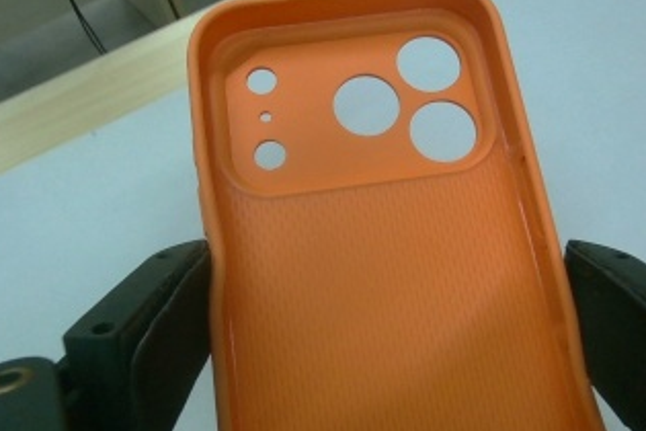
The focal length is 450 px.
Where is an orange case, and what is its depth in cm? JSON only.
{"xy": [400, 376], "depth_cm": 8.7}
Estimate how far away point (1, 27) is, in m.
1.055
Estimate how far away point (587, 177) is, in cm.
18.8
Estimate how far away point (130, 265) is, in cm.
18.8
